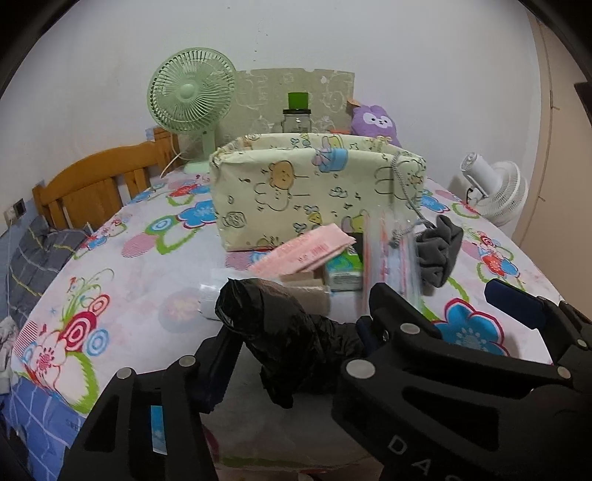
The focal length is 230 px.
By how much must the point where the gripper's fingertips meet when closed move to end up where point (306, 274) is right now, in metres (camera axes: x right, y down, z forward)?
(0.006, -0.023, 0.036)

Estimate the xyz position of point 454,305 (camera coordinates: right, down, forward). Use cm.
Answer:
(13.5, 4.0, 16.1)

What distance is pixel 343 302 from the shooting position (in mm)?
172

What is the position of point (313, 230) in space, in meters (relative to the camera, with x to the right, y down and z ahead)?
(0.013, -0.024, 0.198)

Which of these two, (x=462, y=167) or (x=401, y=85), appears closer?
(x=401, y=85)

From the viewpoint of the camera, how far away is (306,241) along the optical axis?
0.623 feet

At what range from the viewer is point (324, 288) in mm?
156

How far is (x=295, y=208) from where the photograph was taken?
19.4 cm

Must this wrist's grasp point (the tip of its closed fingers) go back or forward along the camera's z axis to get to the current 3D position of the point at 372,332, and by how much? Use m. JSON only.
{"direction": "back", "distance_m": 0.041}

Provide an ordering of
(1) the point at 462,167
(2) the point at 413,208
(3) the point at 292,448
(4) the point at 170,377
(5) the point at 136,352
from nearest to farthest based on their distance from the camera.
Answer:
1. (4) the point at 170,377
2. (3) the point at 292,448
3. (5) the point at 136,352
4. (2) the point at 413,208
5. (1) the point at 462,167

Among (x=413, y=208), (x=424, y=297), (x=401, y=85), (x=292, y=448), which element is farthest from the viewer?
(x=401, y=85)

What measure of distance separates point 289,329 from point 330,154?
0.451 feet

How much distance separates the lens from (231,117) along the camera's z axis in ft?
1.90

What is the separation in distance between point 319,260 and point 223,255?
0.338ft

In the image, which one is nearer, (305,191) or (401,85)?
(305,191)

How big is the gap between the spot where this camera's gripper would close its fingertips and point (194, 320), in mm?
83

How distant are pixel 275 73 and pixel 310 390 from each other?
742mm

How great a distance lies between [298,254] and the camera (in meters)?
0.18

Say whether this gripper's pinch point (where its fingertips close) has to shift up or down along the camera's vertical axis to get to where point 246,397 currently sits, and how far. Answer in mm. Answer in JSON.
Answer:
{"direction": "down", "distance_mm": 44}

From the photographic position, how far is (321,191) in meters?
0.18

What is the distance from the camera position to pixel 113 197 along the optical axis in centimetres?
63.6

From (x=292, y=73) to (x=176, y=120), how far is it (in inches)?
14.69

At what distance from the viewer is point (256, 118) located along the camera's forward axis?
0.59m

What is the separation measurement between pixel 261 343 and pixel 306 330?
0.070 ft

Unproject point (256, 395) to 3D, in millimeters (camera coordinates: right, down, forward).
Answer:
(-24, 78, 111)

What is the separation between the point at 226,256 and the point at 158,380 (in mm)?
166

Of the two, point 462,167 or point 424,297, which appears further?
point 462,167
